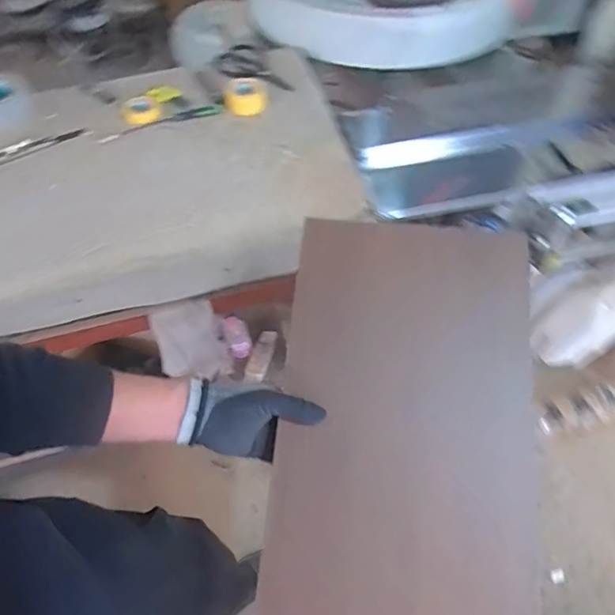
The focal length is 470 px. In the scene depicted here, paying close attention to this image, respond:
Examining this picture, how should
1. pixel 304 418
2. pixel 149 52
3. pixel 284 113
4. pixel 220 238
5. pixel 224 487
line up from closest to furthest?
pixel 304 418 < pixel 220 238 < pixel 284 113 < pixel 224 487 < pixel 149 52

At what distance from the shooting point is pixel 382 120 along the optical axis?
0.841 metres

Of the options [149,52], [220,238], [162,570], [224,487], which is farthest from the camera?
[149,52]

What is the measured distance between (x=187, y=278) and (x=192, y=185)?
0.169 meters

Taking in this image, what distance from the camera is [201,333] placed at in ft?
3.086

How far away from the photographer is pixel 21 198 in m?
0.809

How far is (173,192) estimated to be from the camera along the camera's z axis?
80.1 cm

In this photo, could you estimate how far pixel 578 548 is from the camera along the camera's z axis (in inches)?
52.55

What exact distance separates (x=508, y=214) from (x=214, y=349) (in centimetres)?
63.0

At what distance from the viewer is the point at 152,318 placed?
2.793ft

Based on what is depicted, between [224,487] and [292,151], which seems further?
[224,487]

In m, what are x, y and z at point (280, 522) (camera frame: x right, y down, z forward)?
(-0.030, 0.234, 0.511)

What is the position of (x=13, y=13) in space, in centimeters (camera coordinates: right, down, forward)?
(-138.0, -138.0, 220.8)

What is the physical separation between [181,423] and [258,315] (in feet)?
2.585

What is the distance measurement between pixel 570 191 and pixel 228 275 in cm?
61.4

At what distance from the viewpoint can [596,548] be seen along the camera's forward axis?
52.53 inches

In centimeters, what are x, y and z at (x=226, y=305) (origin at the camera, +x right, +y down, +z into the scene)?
(-15.5, -0.4, 90.1)

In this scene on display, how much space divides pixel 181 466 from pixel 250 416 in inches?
43.21

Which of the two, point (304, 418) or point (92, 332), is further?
point (92, 332)

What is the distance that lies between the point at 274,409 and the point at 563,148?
0.698 m

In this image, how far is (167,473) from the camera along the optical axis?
1.460m

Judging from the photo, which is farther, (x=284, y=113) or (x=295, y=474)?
(x=284, y=113)

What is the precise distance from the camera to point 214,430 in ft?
1.628
